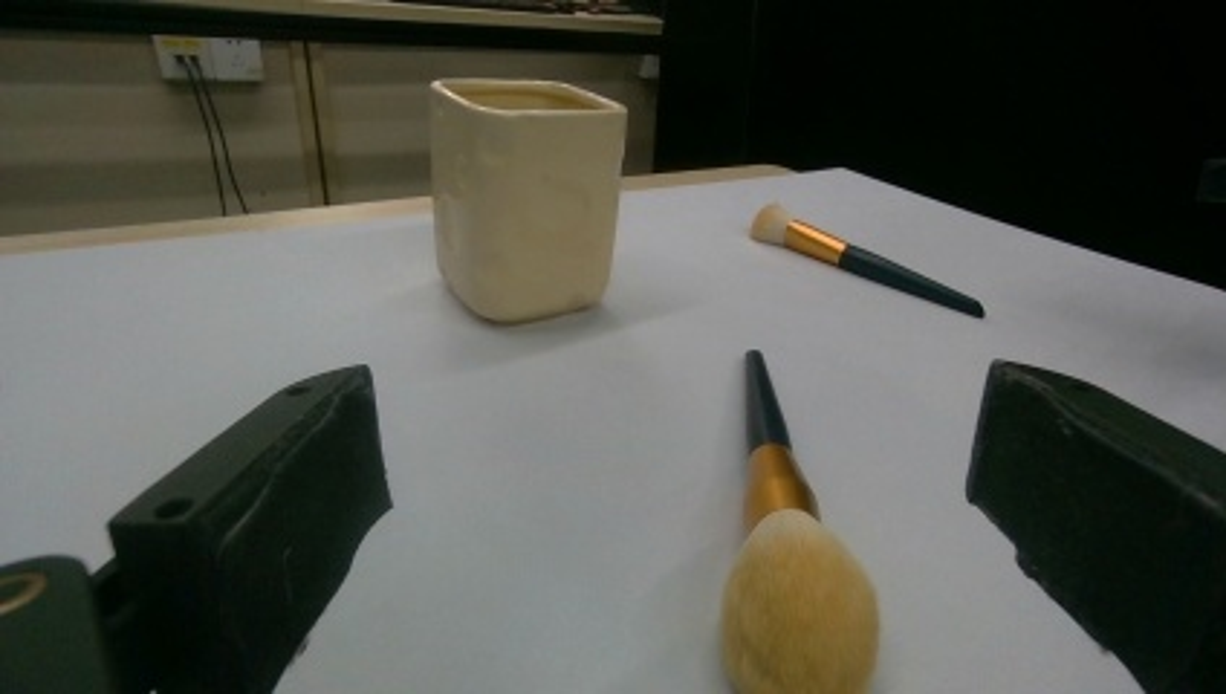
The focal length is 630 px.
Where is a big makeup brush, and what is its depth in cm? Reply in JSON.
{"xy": [799, 620], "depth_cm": 15.1}
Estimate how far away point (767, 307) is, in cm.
38.0
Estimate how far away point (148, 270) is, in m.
0.34
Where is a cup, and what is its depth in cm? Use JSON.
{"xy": [524, 134], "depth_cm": 27.7}
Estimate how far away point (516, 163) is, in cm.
28.1
